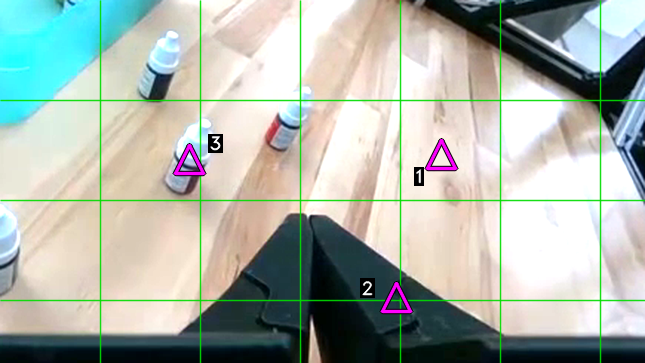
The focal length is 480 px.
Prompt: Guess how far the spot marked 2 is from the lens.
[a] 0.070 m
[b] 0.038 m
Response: [a] 0.070 m

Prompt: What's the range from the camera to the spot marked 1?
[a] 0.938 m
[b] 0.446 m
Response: [b] 0.446 m

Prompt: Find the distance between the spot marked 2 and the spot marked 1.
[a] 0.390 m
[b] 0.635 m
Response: [a] 0.390 m

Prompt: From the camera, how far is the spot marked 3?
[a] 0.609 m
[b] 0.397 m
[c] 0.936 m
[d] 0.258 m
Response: [d] 0.258 m

